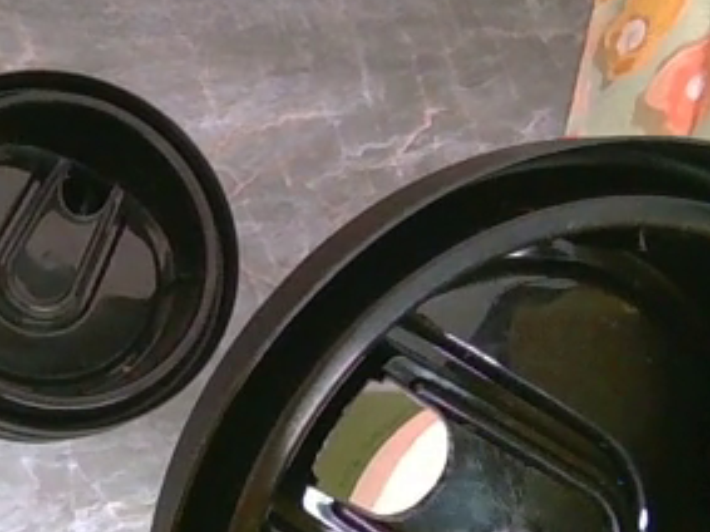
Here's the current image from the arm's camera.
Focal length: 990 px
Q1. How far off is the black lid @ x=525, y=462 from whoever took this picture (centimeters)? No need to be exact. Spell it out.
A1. twelve centimetres

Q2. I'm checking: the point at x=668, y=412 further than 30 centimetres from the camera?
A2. nope

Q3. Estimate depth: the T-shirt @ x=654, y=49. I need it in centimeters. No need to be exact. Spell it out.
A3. not in the image

